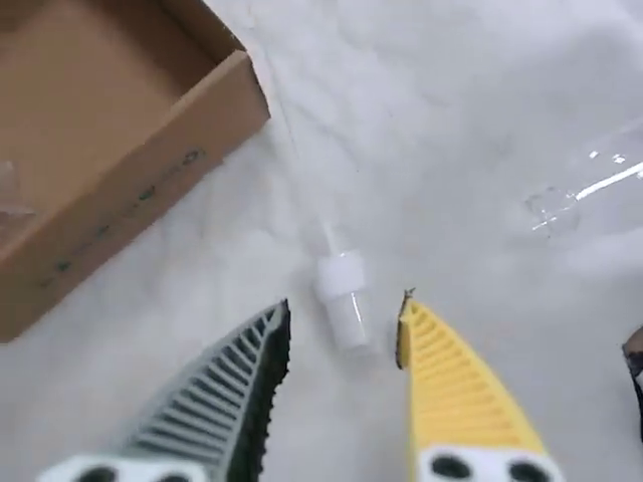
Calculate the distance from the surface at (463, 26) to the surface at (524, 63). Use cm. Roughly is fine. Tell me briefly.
The surface at (463, 26) and the surface at (524, 63) sit about 3 cm from each other.

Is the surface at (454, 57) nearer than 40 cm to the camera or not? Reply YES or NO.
YES

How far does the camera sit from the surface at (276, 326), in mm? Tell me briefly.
From where the picture was taken, the surface at (276, 326) is about 116 mm away.

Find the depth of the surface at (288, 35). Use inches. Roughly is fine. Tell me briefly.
The surface at (288, 35) sits 9 in from the camera.

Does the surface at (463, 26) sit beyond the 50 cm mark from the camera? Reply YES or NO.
NO

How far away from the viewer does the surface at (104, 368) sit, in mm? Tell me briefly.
From the lens, the surface at (104, 368) is about 207 mm away.

